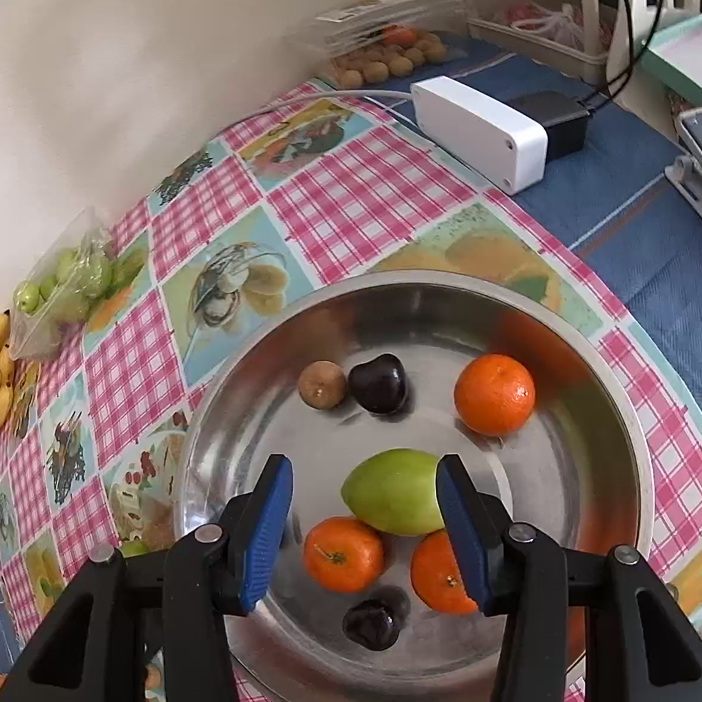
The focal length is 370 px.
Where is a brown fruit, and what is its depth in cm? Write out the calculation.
Position in the image: (321, 383)
Opposite edges: (321, 360), (321, 409)
Apparent span = 409 - 360 = 49 px
True span: about 2.5 cm
Depth = focal length * true span / apparent span = 370 * 2.5 / 49 = 18.9 cm
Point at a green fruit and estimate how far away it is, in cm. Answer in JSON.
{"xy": [391, 492], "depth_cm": 14.4}
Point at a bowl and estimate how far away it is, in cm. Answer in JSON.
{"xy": [574, 472], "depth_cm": 14.8}
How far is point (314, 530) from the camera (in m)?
0.16
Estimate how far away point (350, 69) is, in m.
0.30
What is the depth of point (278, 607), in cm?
17.2
